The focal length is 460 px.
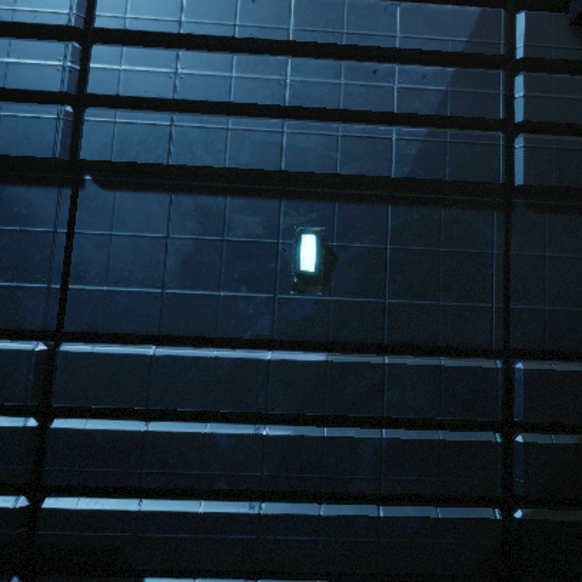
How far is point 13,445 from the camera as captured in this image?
20.7ft

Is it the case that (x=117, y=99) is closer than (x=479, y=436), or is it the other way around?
(x=479, y=436)

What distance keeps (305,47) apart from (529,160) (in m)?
3.53

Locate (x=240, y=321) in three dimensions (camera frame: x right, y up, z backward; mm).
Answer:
(-637, -389, -6350)

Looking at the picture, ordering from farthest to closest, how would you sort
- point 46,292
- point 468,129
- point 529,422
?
point 46,292 > point 468,129 > point 529,422

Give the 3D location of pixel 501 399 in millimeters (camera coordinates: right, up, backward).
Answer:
(2771, -1425, -5789)

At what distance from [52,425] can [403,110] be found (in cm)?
614

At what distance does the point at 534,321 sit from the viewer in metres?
6.00

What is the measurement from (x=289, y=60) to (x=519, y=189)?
12.1 feet

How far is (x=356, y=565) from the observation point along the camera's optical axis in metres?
5.87

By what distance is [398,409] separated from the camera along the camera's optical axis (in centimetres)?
590

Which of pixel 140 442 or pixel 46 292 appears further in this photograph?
pixel 46 292

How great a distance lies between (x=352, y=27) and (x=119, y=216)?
417cm

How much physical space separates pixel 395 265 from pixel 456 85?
2.69 meters

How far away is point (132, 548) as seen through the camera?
613 cm

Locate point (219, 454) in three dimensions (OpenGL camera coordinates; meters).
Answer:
(-0.86, -2.04, -6.08)

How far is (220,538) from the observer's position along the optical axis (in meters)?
6.03

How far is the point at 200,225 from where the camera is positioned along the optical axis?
6.46 m

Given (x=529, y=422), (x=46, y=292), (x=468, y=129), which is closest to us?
(x=529, y=422)

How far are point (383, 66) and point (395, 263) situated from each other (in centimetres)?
278

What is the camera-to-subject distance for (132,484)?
6.16 meters

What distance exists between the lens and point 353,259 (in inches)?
246
